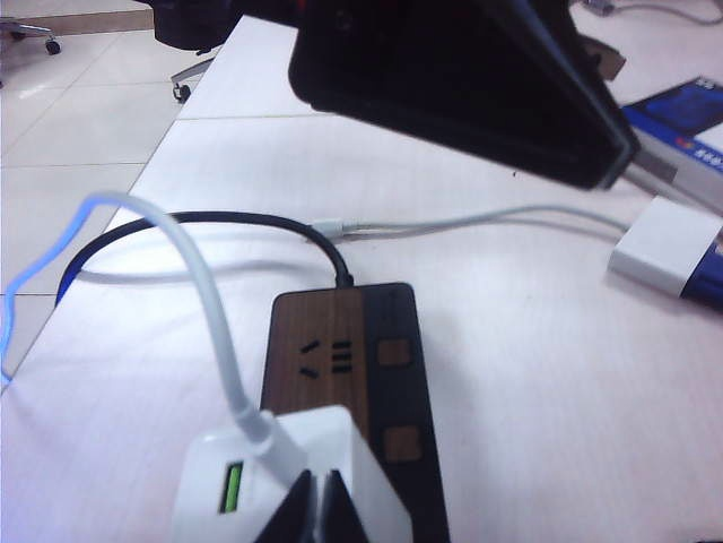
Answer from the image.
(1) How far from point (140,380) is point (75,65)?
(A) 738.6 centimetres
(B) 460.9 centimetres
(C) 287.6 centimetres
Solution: C
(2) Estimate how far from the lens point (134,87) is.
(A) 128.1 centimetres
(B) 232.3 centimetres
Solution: B
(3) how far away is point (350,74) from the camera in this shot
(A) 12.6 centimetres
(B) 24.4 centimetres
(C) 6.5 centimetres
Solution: A
